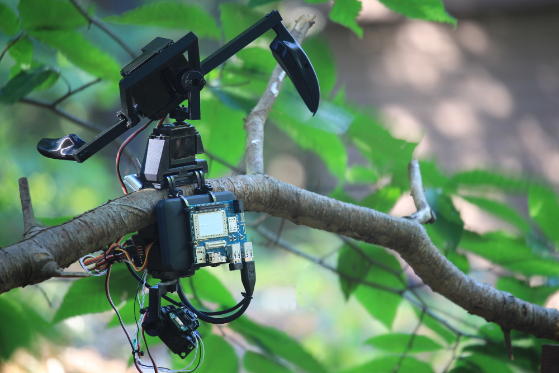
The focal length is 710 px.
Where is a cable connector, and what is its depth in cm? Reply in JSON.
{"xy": [249, 278], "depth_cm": 56.2}
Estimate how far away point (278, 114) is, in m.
0.815
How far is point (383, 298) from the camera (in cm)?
90.8
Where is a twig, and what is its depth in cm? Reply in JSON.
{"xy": [266, 105], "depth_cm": 72.7}
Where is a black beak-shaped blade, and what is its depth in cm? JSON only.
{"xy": [297, 66], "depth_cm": 60.5}
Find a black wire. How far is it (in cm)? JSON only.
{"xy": [213, 319], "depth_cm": 56.8}
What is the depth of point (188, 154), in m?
0.566
